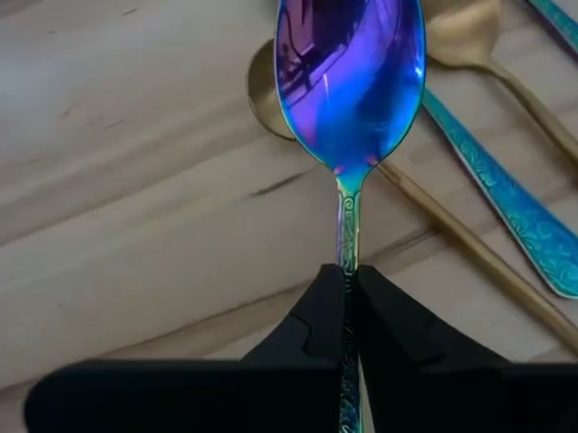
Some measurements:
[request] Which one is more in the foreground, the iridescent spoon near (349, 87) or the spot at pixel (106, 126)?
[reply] the iridescent spoon near (349, 87)
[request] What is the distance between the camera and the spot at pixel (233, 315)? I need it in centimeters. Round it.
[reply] 13 centimeters
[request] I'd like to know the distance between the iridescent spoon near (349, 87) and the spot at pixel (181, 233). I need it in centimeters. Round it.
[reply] 8 centimeters
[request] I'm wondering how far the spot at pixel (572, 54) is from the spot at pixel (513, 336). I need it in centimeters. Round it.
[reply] 11 centimeters
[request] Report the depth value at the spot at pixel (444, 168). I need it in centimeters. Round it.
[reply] 14 centimeters
